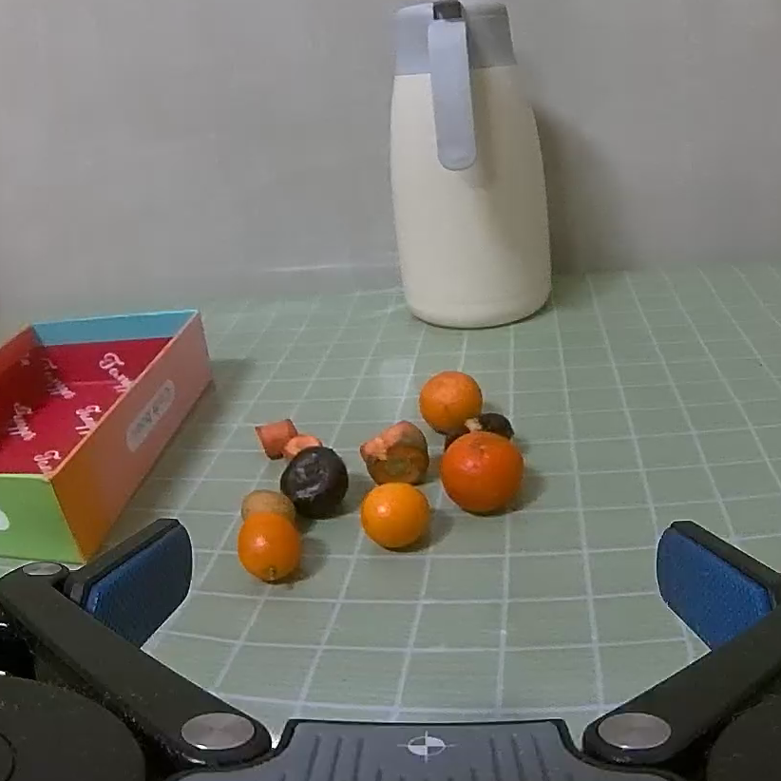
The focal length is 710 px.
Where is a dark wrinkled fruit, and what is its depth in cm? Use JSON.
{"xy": [314, 481], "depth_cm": 36.3}
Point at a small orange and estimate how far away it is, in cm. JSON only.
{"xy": [477, 468], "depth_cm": 34.7}
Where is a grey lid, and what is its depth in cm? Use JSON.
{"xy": [487, 27], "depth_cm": 50.5}
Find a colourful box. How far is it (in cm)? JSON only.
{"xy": [39, 443], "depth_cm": 46.6}
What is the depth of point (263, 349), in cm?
60.2
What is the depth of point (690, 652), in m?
0.249
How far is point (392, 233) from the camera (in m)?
0.718
